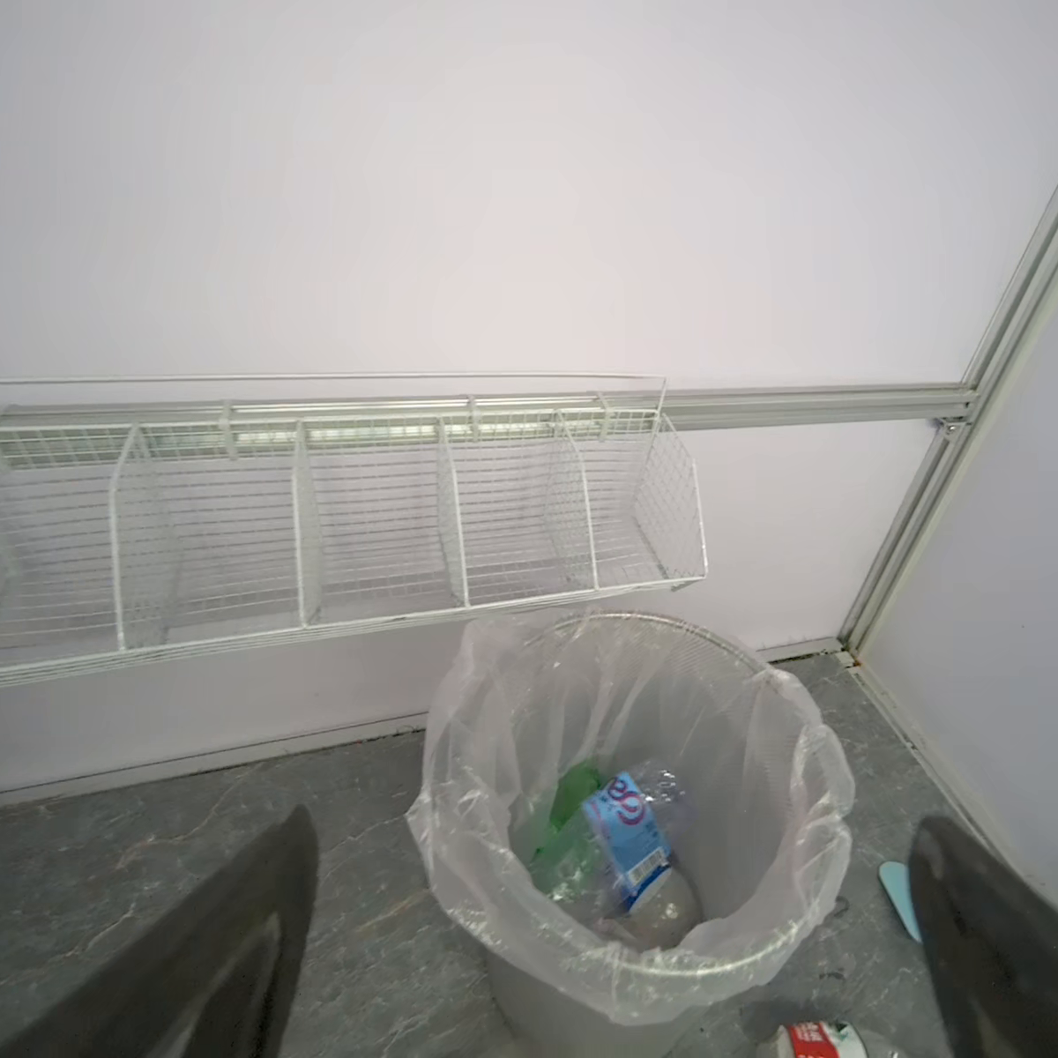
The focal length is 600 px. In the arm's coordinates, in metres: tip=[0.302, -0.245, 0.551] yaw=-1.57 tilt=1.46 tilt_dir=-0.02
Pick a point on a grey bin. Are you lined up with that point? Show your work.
Grey bin: at (565, 971)
Spot straight below the gripper: below the picture
Gap right in the picture ≈ 0.024 m
Gap up in the picture ≈ 0.092 m
Picture right, in the arm's axes = (cos(yaw), sin(yaw)) = (cos(-1.57), sin(-1.57)) = (0.001, -1.000)
Picture up, in the arm's axes = (-sin(yaw), cos(yaw)) = (1.000, 0.001)
Move = gap right * picture right + gap up * picture up = 0.024 * (0.001, -1.000) + 0.092 * (1.000, 0.001) = (0.092, -0.024) m
Goal = tip + move = (0.302, -0.245) + (0.092, -0.024) = (0.394, -0.269) m
Length of the move = sqrt(0.092^2 + (-0.024)^2) = 0.095 m
Lined up (within 0.02 m)? 0.095 >= 0.02, so no
